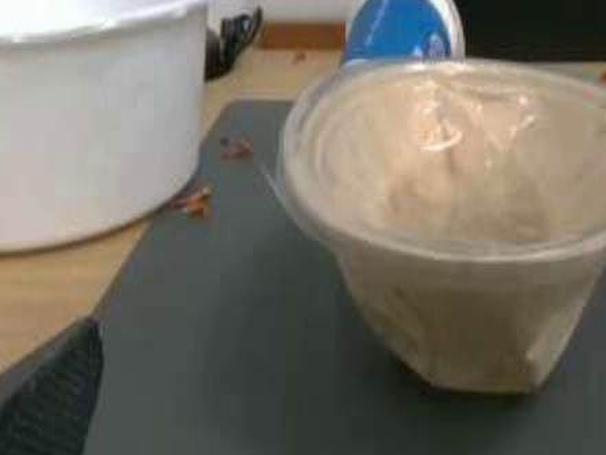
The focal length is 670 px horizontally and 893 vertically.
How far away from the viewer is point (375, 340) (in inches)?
11.26

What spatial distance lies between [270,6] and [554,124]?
1.611ft

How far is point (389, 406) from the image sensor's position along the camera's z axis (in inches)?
9.82

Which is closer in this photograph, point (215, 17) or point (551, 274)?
point (551, 274)

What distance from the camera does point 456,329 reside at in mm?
221

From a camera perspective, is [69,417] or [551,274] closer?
[69,417]

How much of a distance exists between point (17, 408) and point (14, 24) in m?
0.459

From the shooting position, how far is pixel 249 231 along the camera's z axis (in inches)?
14.66

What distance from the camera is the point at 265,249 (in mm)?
356

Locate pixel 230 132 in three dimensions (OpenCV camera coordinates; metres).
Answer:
(-0.055, -0.053, 0.513)

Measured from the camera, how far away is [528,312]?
210mm

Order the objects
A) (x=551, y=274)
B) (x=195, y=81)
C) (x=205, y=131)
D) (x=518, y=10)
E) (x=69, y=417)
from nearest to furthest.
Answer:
1. (x=69, y=417)
2. (x=551, y=274)
3. (x=195, y=81)
4. (x=205, y=131)
5. (x=518, y=10)

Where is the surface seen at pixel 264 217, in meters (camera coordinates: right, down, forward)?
(-0.022, -0.004, 0.389)

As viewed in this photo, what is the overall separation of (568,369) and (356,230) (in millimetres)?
120

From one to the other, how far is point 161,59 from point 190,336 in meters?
0.126

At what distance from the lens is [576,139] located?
0.308m

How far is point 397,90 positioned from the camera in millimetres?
344

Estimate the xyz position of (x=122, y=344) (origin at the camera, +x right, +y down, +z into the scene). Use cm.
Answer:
(-7.6, 3.7, 28.7)

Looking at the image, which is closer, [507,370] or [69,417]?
[69,417]

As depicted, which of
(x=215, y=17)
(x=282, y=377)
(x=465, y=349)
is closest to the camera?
(x=465, y=349)

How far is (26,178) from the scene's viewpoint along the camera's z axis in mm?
341

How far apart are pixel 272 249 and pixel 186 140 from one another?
0.284 feet

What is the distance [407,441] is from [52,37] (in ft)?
0.690
